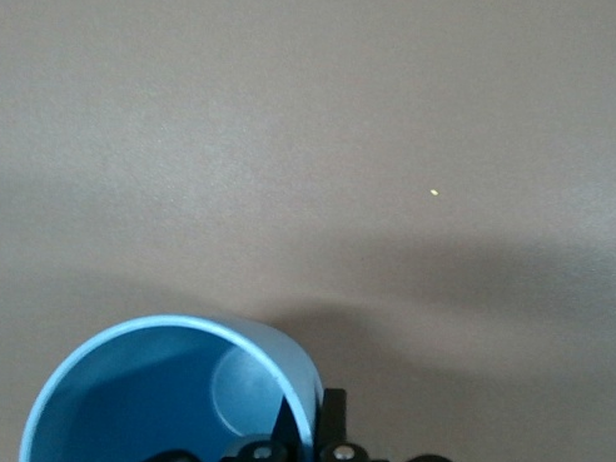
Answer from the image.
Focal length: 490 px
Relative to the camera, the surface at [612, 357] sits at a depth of 21.0 centimetres.
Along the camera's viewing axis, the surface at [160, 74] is 23.0 centimetres out.
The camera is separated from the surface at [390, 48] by 21.9 centimetres.
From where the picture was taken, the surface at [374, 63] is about 22.0 centimetres away.
